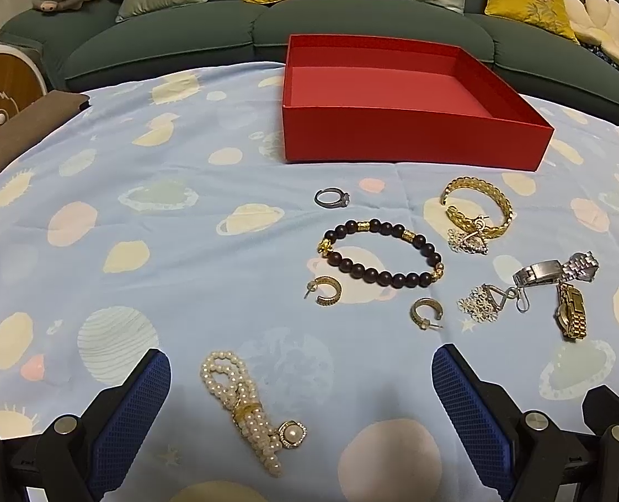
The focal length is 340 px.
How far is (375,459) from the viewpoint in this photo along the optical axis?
0.128 m

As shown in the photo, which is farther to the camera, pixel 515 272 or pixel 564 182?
pixel 564 182

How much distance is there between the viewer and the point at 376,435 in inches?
5.37

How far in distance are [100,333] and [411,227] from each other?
0.204 meters

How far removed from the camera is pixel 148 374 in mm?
95

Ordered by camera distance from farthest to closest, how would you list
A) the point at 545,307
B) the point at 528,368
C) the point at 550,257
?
the point at 550,257 > the point at 545,307 > the point at 528,368

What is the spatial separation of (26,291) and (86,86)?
1080 mm

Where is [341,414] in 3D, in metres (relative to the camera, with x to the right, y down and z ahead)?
(0.015, 0.075, 0.144)

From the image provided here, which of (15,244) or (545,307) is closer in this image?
(545,307)

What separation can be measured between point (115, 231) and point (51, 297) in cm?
6.9

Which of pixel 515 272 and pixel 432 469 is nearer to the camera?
pixel 432 469

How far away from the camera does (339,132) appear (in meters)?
0.247

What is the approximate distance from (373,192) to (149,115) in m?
0.280

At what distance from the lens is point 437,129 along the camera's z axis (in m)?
0.242

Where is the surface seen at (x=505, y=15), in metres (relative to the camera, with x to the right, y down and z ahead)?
(0.749, -0.900, 0.910)

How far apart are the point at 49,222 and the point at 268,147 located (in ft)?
0.675

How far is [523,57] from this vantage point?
74.9 cm

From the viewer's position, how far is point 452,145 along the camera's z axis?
0.830ft

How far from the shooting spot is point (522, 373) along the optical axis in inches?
5.90

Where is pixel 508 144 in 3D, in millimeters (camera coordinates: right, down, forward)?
(170, -92, 248)

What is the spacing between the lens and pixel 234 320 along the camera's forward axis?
0.580 feet

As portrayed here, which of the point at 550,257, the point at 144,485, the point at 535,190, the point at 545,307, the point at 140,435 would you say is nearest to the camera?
the point at 140,435

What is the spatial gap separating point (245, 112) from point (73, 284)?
0.237 meters
